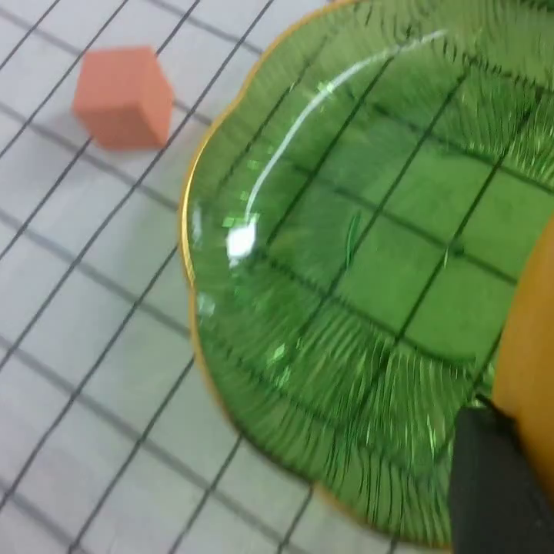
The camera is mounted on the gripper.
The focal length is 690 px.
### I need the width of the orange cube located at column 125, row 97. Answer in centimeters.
5 centimeters.

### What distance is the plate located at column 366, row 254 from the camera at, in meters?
0.33 meters.

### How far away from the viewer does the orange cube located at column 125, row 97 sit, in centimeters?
34 centimeters.

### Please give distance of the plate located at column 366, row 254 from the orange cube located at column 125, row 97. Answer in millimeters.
139 millimeters.

